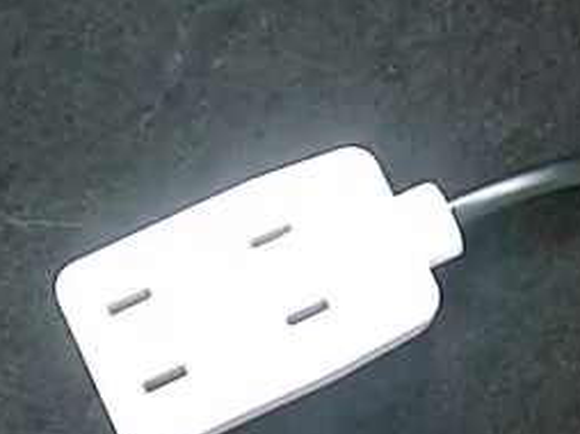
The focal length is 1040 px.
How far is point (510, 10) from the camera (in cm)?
16.4
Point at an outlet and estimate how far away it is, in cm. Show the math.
Position in the image: (250, 298)
Edges: (90, 373), (450, 205)
Apparent size = √((450 - 90)² + (373 - 205)²) = 397 px
Real size ≈ 5.7 cm
Depth = focal length × real size / apparent size = 1040 × 5.7 / 397 = 14.9 cm
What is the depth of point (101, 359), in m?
0.142
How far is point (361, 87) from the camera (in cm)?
16.4
